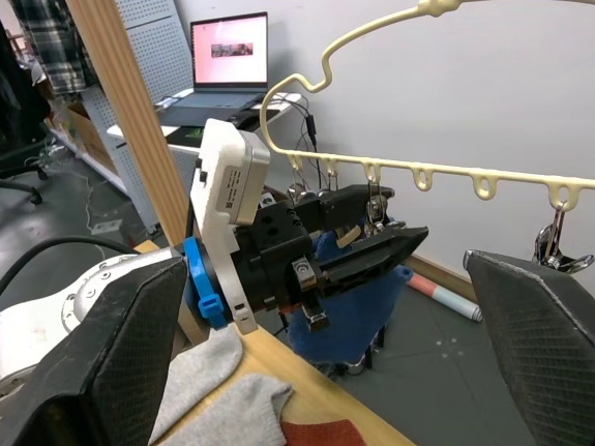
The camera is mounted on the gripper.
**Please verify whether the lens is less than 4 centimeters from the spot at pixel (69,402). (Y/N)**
N

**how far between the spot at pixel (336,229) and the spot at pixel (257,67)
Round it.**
Straight line: 114 centimeters.

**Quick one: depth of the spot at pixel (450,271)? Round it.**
Maybe 129 centimeters.

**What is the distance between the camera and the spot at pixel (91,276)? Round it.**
It's 22 centimeters away.

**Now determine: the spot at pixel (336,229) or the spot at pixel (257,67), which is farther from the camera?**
It's the spot at pixel (257,67).

